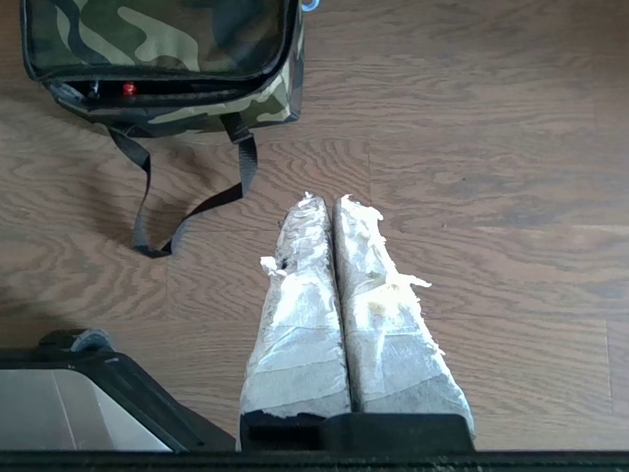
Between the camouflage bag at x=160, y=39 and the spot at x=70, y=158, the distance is 283 mm.
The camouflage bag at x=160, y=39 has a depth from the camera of 469 mm.
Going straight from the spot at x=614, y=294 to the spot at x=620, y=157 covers 193 mm.
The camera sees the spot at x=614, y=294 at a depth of 602 mm.
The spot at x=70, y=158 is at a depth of 637 mm.
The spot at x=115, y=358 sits 405 mm from the camera.
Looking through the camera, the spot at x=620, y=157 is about 617 mm away.
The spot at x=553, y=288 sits 603 mm from the camera.
